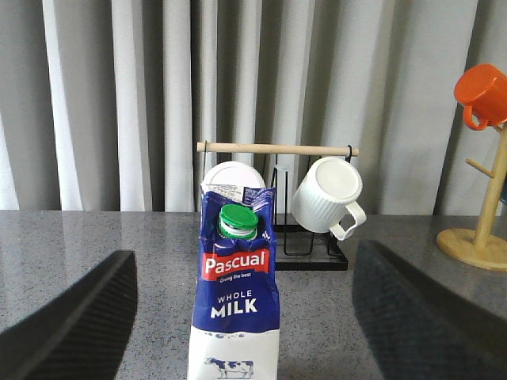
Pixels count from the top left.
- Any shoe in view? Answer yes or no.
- no
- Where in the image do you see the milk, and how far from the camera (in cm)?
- (x=235, y=297), 29.4 centimetres
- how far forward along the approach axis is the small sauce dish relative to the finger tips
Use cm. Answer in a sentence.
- I can't answer that: there isn't a small sauce dish in the photo.
